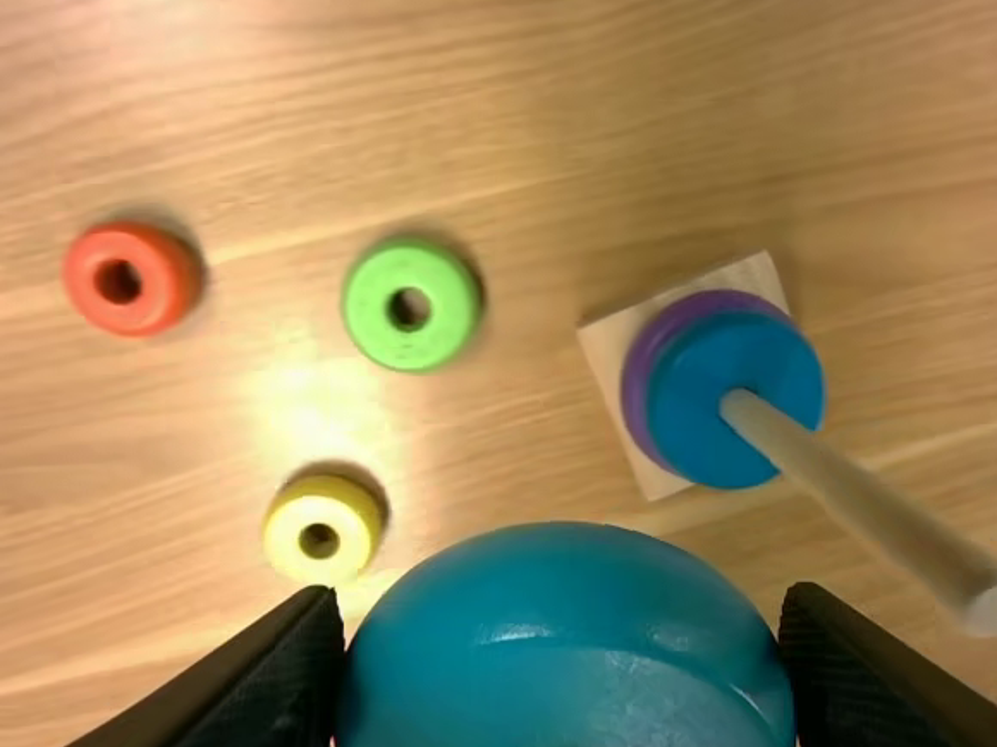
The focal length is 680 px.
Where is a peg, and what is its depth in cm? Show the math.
Position in the image: (877, 517)
Edge pixels: (850, 531), (887, 486)
Span in the image = sqrt((887 - 850)**2 + (531 - 486)**2) = 58 px
Real span ~ 1.3 cm
Depth = focal length * real span / span in the image = 680 * 1.3 / 58 = 15.2 cm
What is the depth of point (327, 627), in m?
0.078
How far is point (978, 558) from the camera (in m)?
0.122
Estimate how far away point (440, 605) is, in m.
0.076
